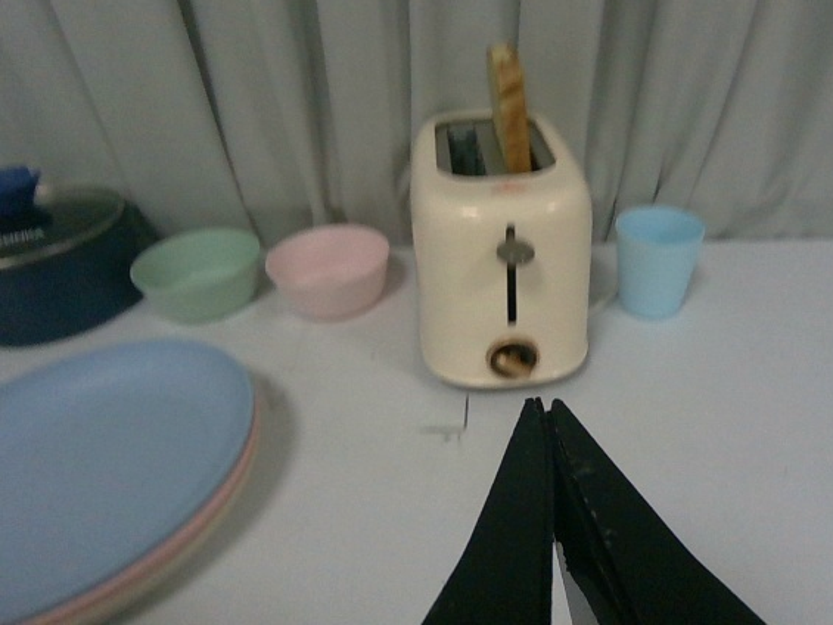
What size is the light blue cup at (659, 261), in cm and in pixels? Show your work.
Physical size ≈ 10.4 cm
Edge pixels: (659, 205), (659, 317)
Size in pixels = 317 − 205 = 112 px
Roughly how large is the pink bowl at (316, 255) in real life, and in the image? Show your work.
Physical size ≈ 11.0 cm
Edge pixels: (267, 271), (385, 271)
Size in pixels = 385 − 267 = 118 px
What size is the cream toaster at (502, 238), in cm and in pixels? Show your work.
Physical size ≈ 20.6 cm
Edge pixels: (496, 136), (512, 385)
Size in pixels = √((512 − 496)² + (385 − 136)²) = 250 px
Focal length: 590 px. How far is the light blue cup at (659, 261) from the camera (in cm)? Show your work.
Distance = focal length × physical size / size in pixels = 590 × 10.4 / 112 = 54.8 cm
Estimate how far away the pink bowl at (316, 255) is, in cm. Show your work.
Distance = focal length × physical size / size in pixels = 590 × 11.0 / 118 = 55.0 cm
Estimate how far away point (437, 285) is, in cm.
41.3
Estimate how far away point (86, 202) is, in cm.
57.1
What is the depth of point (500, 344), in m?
0.42
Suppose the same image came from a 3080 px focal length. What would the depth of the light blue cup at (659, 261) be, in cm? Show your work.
Distance = focal length × physical size / size in pixels = 3080 × 10.4 / 112 = 286.0 cm
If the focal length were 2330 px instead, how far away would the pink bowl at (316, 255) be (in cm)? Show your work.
Distance = focal length × physical size / size in pixels = 2330 × 11.0 / 118 = 217.2 cm
